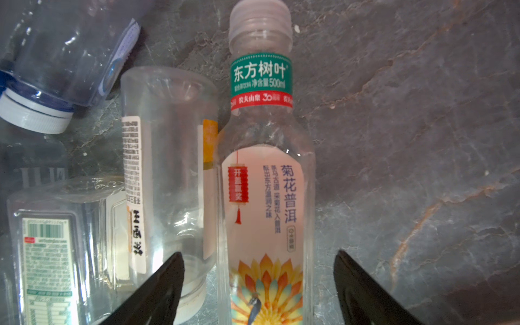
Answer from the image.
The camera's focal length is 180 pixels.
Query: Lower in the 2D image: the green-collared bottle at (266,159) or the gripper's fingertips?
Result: The gripper's fingertips
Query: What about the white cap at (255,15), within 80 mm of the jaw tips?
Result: No
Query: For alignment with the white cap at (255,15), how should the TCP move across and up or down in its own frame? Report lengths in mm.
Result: 1 mm to the right; 108 mm up
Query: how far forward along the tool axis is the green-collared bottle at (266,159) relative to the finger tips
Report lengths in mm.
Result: 25 mm
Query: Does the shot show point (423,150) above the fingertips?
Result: Yes
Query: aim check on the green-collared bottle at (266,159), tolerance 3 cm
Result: No
